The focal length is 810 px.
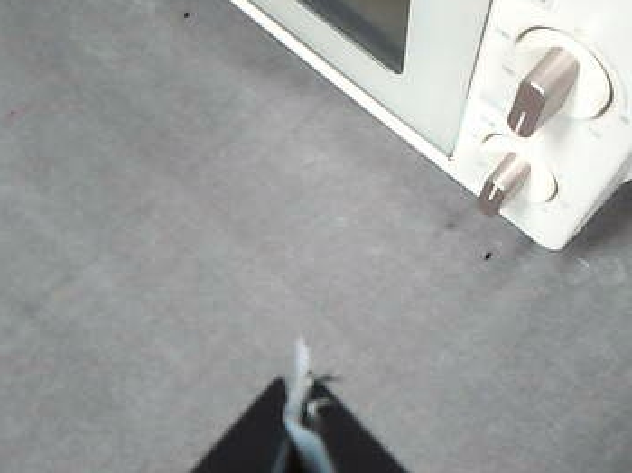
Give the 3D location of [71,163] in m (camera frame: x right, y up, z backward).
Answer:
(-0.130, 0.039, -0.430)

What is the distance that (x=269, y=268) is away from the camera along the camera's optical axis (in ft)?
1.342

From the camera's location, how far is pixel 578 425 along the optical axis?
379 millimetres

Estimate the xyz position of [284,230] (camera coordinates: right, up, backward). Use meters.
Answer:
(-0.016, 0.003, -0.415)

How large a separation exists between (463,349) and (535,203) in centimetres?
8.4

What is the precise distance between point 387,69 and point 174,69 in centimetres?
13.6

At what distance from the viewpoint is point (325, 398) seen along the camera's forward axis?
12.7cm

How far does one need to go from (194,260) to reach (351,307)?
0.083m

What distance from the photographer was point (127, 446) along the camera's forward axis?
382 mm

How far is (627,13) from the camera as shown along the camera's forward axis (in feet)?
0.762

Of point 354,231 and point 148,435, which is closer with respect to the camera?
point 148,435

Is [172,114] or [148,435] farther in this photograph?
[172,114]

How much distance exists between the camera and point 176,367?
39.3 centimetres

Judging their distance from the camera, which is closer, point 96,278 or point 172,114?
point 96,278

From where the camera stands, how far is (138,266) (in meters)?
0.411

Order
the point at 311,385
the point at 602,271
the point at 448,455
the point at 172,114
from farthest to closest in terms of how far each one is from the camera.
the point at 172,114 → the point at 602,271 → the point at 448,455 → the point at 311,385

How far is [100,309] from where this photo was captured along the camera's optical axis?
1.325 feet

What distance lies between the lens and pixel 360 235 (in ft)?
1.355

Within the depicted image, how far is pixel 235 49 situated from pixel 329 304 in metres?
0.155

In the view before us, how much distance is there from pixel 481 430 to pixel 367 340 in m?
0.067

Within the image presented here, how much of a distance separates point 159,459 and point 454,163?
7.72 inches

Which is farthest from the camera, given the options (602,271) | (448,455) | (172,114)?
(172,114)

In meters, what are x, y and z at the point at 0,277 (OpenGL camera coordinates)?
(-0.160, -0.021, -0.410)
